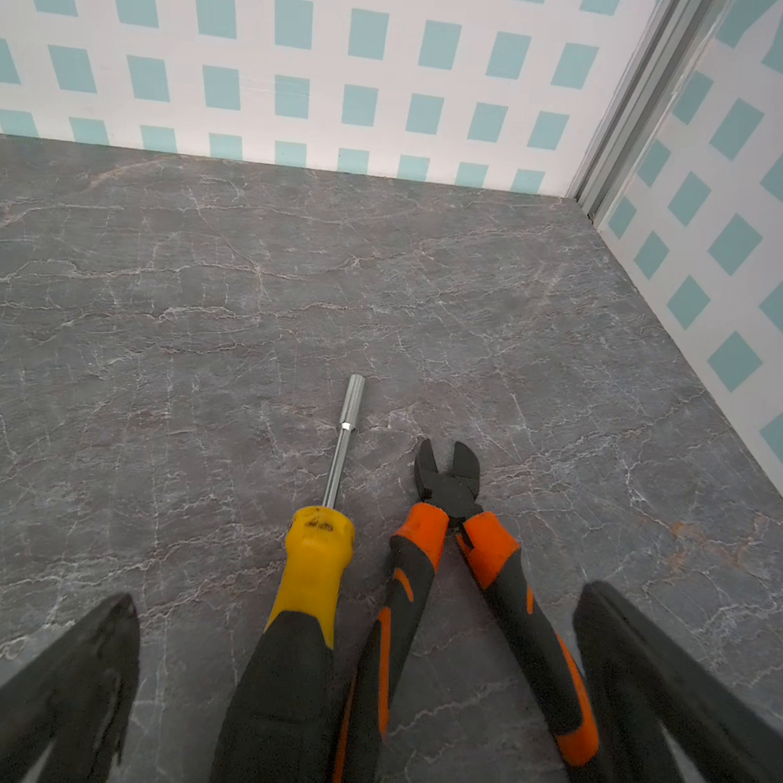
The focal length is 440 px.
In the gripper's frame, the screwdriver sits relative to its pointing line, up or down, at 4.7 centimetres down.
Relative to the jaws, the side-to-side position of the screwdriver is 2.1 centimetres to the left.
